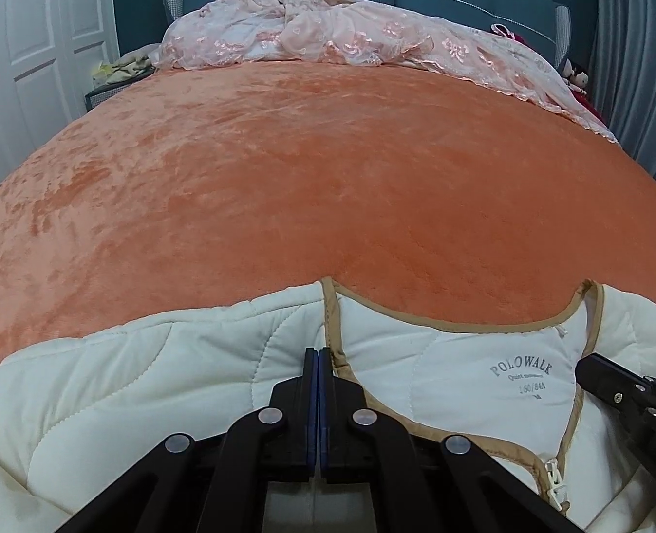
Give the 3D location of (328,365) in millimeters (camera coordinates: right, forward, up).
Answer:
(0, 99, -34)

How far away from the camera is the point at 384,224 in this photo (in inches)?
6.56

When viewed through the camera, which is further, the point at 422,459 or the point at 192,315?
the point at 192,315

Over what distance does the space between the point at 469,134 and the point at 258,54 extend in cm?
66.8

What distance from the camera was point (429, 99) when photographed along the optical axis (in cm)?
41.3

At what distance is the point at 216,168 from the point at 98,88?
1408 millimetres

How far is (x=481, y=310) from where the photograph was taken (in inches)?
4.98

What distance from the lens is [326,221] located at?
0.541 feet

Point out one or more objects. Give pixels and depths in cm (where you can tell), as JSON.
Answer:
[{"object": "orange bedspread", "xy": [318, 183], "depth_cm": 19.4}, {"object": "grey curtain", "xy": [649, 86]}, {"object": "cream quilted jacket", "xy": [123, 402], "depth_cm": 8.5}]

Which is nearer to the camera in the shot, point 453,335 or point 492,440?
point 492,440

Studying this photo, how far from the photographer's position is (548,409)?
9.1cm

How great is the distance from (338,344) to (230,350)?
0.04 meters

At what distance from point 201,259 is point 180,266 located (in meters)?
0.01

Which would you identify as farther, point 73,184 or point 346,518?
point 73,184

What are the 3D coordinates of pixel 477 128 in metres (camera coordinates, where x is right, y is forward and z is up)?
(0.195, 0.325, 0.180)

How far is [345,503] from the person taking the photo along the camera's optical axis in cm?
6.7

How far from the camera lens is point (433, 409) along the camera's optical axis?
96 mm

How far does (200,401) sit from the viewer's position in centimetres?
9.2
